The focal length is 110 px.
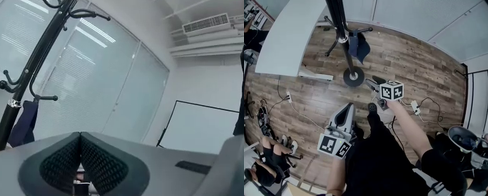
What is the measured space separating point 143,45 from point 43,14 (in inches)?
64.60

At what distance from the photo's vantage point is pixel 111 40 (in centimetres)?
144.2

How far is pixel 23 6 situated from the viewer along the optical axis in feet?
2.030

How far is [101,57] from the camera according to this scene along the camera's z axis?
1403 millimetres

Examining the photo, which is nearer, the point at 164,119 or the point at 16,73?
the point at 16,73

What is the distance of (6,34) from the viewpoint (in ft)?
1.954

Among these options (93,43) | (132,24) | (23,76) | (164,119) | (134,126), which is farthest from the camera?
(164,119)

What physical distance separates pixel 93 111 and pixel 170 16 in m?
2.200

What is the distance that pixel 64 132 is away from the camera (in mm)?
1289

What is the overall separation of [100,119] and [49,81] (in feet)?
2.937

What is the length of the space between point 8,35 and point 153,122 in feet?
9.022

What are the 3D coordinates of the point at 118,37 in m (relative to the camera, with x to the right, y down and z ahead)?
(-0.011, -0.897, 1.505)

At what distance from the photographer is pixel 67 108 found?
125.2 centimetres

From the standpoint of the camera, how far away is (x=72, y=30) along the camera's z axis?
42.86 inches

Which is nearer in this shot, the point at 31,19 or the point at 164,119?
the point at 31,19

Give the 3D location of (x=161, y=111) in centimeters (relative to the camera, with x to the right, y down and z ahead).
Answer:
(82.5, 29.4, 237.8)

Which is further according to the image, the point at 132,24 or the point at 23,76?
the point at 132,24

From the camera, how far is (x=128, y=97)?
70.57 inches

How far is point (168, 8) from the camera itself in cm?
187.9

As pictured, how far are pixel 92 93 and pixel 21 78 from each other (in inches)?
46.81

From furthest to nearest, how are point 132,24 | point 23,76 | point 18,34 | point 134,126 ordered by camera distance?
point 134,126 > point 132,24 > point 18,34 > point 23,76

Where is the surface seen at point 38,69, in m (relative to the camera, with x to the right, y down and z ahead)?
(-0.269, -0.090, 0.271)

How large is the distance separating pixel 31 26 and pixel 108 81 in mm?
1261
